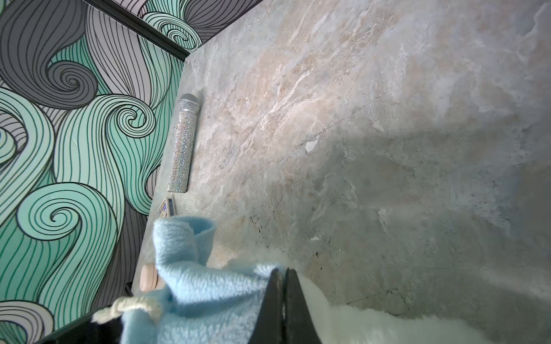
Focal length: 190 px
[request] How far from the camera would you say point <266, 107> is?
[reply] 338 mm.
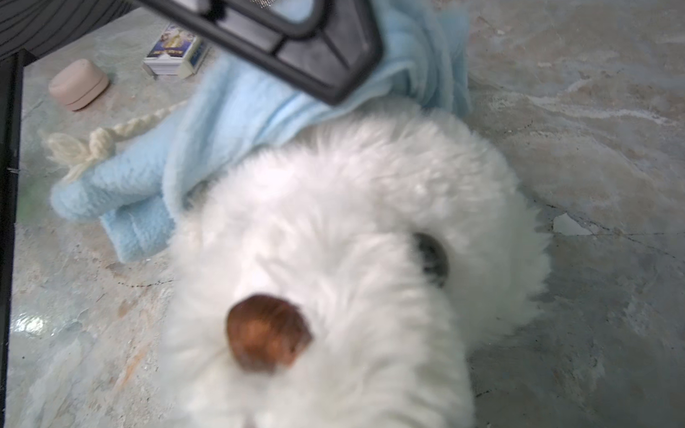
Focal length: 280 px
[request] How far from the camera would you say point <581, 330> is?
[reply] 162 mm.
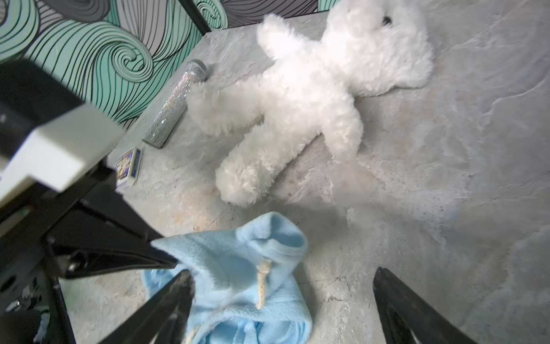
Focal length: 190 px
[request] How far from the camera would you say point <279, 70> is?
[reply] 242 mm.
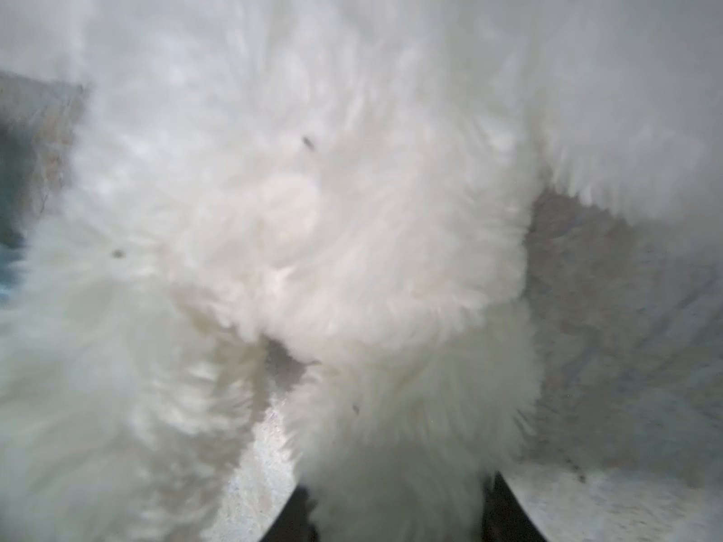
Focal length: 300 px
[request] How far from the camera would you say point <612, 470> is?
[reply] 99 mm.
